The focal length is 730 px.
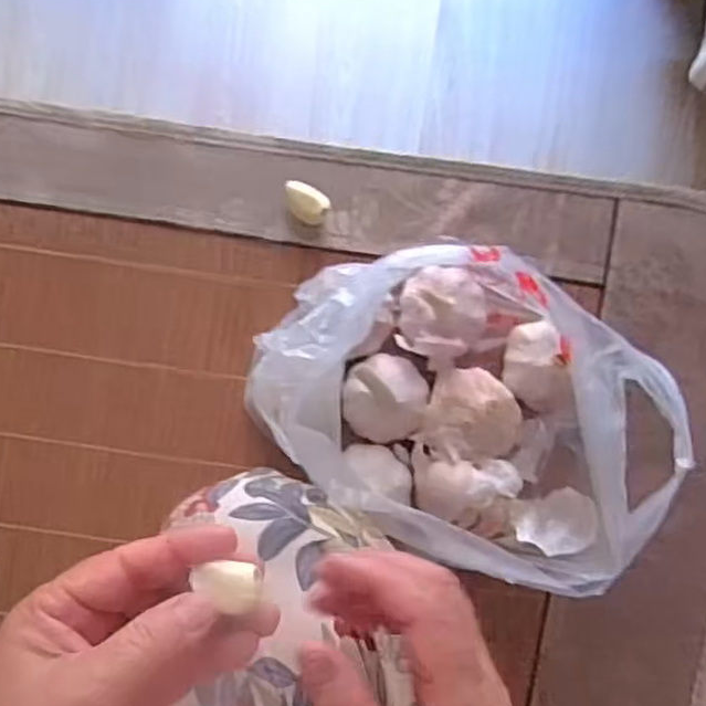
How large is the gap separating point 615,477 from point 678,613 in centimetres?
13.7

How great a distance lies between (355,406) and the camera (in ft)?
1.524

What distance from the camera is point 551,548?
435mm

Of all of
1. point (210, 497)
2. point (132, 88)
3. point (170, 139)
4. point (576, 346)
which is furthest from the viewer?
point (132, 88)

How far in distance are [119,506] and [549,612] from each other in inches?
11.65

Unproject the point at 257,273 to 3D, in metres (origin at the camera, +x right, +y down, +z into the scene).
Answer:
(-0.064, -0.048, 0.486)

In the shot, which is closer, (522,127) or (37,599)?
(37,599)

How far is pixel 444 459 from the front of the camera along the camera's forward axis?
450mm

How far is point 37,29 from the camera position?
102.2cm

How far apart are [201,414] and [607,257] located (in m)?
0.281

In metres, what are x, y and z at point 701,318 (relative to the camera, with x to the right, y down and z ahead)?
(0.219, -0.016, 0.510)

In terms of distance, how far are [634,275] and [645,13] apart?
0.680 metres

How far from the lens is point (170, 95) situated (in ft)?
3.312

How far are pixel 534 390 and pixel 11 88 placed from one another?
0.865m

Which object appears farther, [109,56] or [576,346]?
[109,56]

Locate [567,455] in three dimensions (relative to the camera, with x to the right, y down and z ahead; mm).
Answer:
(129, 67, 463)

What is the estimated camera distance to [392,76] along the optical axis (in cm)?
104.7

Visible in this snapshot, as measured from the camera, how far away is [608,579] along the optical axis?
1.376 feet

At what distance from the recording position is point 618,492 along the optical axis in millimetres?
429

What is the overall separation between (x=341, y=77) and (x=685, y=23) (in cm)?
41.9

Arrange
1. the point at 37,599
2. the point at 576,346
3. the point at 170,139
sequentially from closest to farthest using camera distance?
the point at 37,599, the point at 576,346, the point at 170,139

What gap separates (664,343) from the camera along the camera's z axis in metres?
0.505

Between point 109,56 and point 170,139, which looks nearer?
point 170,139
